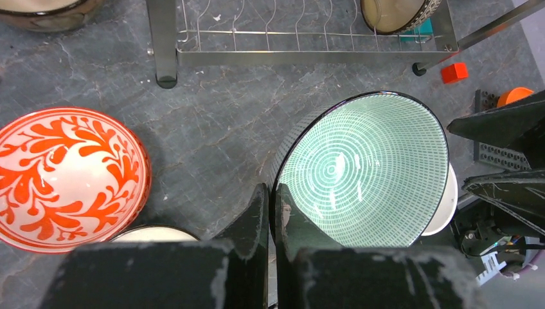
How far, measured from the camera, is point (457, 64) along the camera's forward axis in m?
0.442

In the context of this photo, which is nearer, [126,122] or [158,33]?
[158,33]

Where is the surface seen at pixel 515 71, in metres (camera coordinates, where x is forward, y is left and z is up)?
(0.527, -0.457, 0.160)

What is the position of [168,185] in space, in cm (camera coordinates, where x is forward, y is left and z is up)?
(30.3, 11.9, -3.3)

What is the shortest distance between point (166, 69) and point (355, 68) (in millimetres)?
261

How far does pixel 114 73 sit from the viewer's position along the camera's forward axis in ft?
0.986

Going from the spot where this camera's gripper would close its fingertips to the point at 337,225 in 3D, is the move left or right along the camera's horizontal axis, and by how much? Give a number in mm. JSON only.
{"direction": "right", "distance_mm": 43}

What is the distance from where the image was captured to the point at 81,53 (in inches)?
11.54

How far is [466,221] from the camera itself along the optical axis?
0.424 meters

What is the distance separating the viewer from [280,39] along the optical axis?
14.64 inches

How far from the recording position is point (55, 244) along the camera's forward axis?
212mm

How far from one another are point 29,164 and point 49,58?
0.395 feet

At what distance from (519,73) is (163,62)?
0.640 m

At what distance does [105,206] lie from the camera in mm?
255

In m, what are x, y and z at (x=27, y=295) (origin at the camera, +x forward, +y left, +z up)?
(0.253, 0.228, -0.128)

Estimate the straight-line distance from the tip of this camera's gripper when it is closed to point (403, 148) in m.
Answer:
0.086

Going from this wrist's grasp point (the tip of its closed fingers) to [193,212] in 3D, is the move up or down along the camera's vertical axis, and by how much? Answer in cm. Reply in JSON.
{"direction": "down", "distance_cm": 4.5}

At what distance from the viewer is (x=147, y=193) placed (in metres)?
0.245

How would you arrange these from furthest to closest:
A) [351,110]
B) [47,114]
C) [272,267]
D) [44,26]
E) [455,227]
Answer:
[455,227] → [44,26] → [47,114] → [351,110] → [272,267]

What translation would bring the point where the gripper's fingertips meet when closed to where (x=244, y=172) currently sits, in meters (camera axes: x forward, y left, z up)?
(0.183, 0.037, -0.002)

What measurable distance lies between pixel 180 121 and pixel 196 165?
5.3 cm

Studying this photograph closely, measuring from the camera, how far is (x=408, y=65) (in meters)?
0.440

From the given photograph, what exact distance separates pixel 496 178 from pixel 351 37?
28.9 centimetres

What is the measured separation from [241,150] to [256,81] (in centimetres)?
9.2

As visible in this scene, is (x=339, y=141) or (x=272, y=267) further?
(x=339, y=141)

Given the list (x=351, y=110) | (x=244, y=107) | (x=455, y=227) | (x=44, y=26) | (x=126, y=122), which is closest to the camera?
(x=351, y=110)

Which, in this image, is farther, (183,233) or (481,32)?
(481,32)
